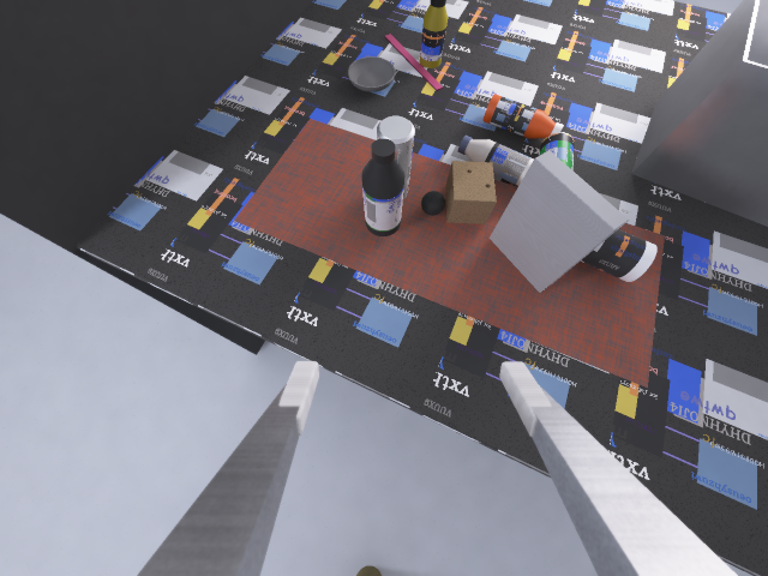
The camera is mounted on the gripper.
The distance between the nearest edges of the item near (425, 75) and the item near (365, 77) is 0.059 metres.
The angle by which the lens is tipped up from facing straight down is 23°.
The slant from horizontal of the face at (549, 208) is 90°.
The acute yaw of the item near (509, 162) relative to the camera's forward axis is 58°.
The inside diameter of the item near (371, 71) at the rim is 0.092 metres.
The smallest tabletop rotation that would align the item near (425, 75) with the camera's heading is 31°.
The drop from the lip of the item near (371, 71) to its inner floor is 0.019 metres.
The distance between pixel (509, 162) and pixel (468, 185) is 0.103 metres.
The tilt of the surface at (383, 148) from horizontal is 0°.
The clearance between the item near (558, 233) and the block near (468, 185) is 0.025 metres.
